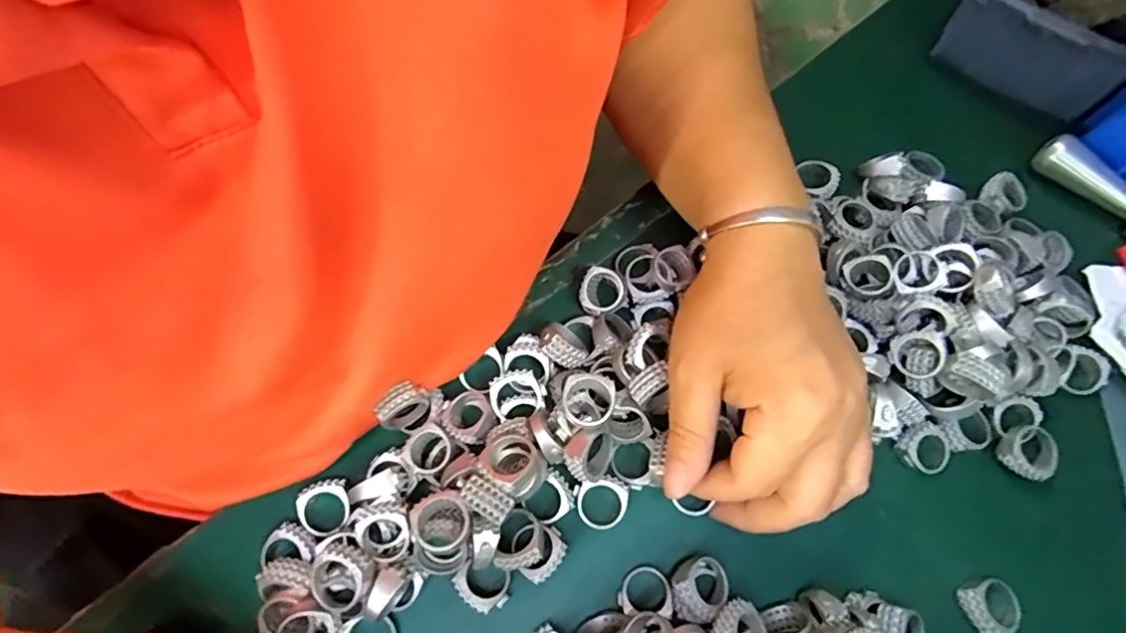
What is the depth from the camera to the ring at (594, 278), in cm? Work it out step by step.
Edge pixels: (596, 265), (596, 315)
True size across the line of sight ≈ 2.5 cm
Size in pixels = 315 − 265 = 50 px
Focal length ≈ 570 px
Distance from the camera = focal length × true size ÷ size in pixels = 570 × 2.5 ÷ 50 = 28.5 cm
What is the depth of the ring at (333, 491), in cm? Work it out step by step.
Edge pixels: (324, 480), (324, 537)
True size across the line of sight ≈ 2.6 cm
Size in pixels = 537 − 480 = 57 px
Distance from the camera = focal length × true size ÷ size in pixels = 570 × 2.6 ÷ 57 = 26.0 cm
